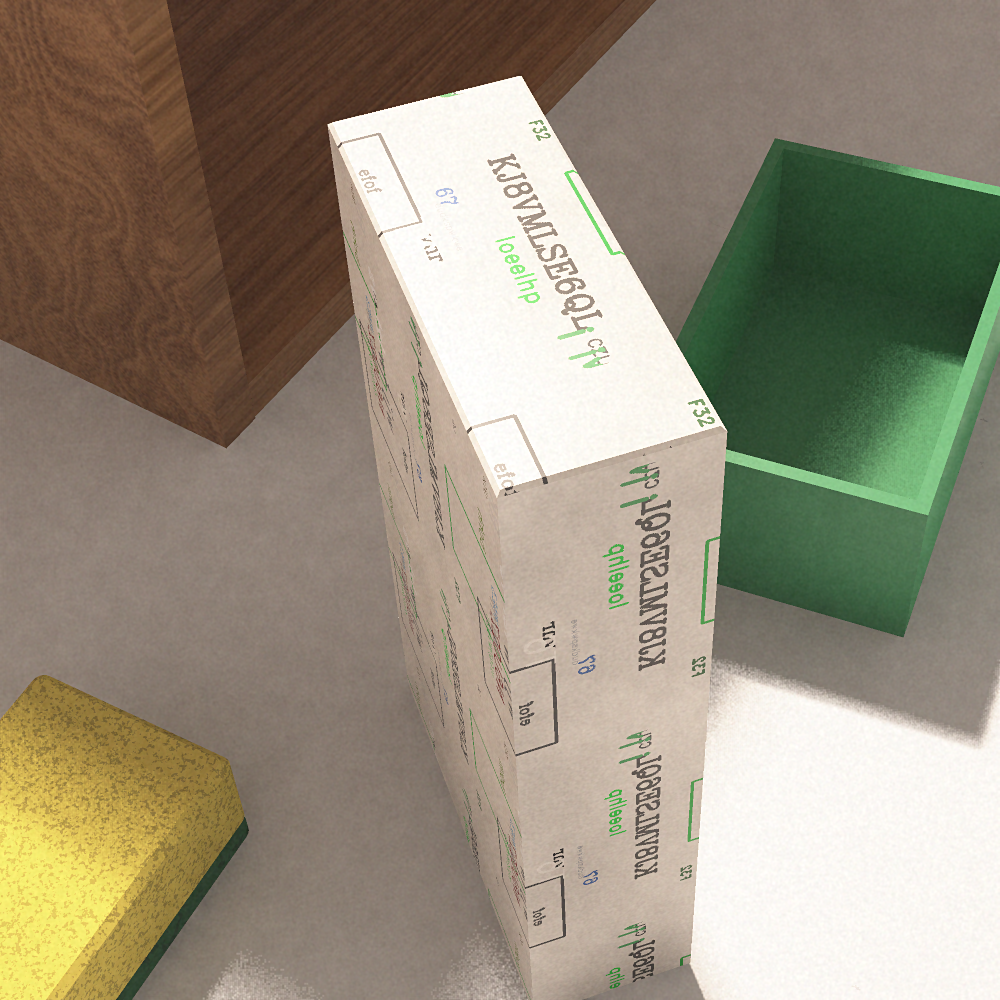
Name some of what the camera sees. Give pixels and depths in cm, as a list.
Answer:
- tray (845, 374): 53.4 cm

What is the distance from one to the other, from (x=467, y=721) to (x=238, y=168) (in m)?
0.265

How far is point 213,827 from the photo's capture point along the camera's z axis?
0.429 metres

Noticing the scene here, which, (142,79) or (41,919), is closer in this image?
(41,919)

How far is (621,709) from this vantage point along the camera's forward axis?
334 mm

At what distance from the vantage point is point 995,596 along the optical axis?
485mm

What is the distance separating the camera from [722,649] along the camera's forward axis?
1.568 ft

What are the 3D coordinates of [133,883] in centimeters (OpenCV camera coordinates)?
(-7.9, 8.3, 40.6)

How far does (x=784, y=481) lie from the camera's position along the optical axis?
45.2 cm

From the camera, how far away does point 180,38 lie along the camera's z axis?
635 millimetres

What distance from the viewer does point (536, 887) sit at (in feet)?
1.221

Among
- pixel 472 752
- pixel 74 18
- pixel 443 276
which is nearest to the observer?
pixel 443 276

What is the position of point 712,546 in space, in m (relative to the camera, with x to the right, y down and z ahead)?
(0.035, 0.008, 0.307)

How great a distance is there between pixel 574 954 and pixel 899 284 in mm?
241

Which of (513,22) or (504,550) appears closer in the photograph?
(504,550)

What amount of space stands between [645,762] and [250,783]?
141 millimetres

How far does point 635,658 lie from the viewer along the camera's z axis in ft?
1.063

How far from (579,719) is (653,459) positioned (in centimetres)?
6.6
